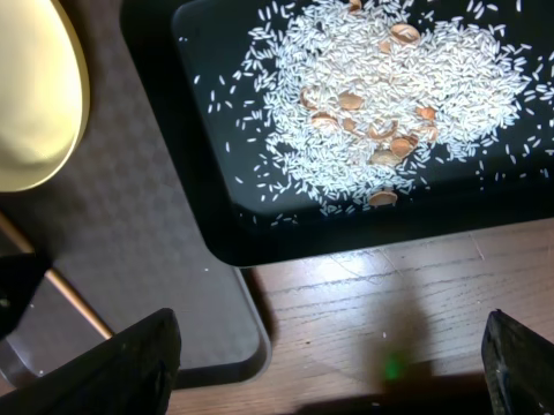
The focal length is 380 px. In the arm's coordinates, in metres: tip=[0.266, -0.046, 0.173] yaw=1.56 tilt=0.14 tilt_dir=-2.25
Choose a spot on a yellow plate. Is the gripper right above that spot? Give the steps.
Yellow plate: at (23, 65)
Spot straight below the gripper: (356, 169)
Offset right in the picture: about -0.247 m
Offset up in the picture: about 0.070 m
Picture right, in the arm's axes = (cos(yaw), sin(yaw)) = (cos(1.56), sin(1.56)) = (0.011, 1.000)
Picture up, in the arm's axes = (-sin(yaw), cos(yaw)) = (-1.000, 0.011)
Move = offset right * picture right + offset up * picture up = -0.247 * (0.011, 1.000) + 0.070 * (-1.000, 0.011) = (-0.073, -0.246) m
New position = tip + move = (0.266, -0.046) + (-0.073, -0.246) = (0.193, -0.292) m
Distance to move = sqrt((-0.073)^2 + (-0.246)^2) = 0.257 m
Lined up (within 0.02 m)? 0.257 >= 0.02, so no
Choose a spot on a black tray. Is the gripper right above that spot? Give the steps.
Black tray: at (457, 208)
Spot straight below the gripper: (356, 169)
Offset right in the picture: about 0.070 m
Offset up in the picture: about -0.024 m
Picture right, in the arm's axes = (cos(yaw), sin(yaw)) = (cos(1.56), sin(1.56)) = (0.011, 1.000)
Picture up, in the arm's axes = (-sin(yaw), cos(yaw)) = (-1.000, 0.011)
Move = offset right * picture right + offset up * picture up = 0.070 * (0.011, 1.000) + (-0.024) * (-1.000, 0.011) = (0.025, 0.070) m
New position = tip + move = (0.266, -0.046) + (0.025, 0.070) = (0.291, 0.024) m
Distance to move = sqrt(0.025^2 + 0.070^2) = 0.074 m
Lined up (within 0.02 m)? 0.074 >= 0.02, so no
